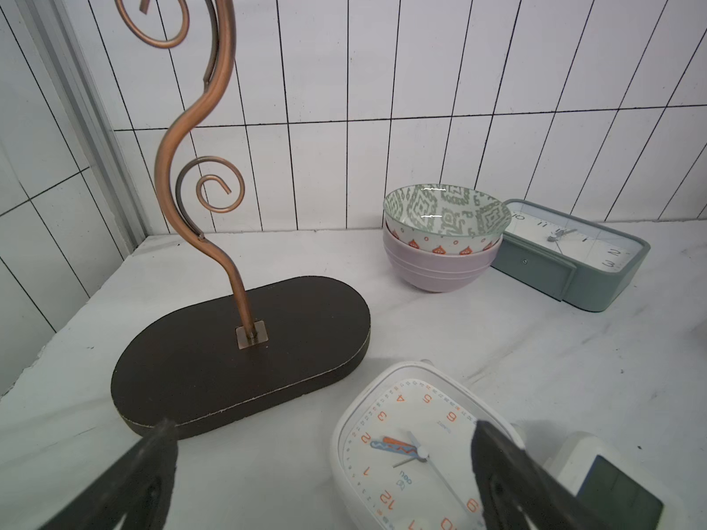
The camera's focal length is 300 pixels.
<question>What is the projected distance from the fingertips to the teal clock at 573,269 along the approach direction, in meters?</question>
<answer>0.186 m</answer>
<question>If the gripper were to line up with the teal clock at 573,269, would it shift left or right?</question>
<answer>Right</answer>
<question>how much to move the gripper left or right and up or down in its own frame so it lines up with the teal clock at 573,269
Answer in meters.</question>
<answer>0.242 m right, then 0.041 m down</answer>
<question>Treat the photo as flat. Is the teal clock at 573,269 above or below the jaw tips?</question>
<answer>Above</answer>
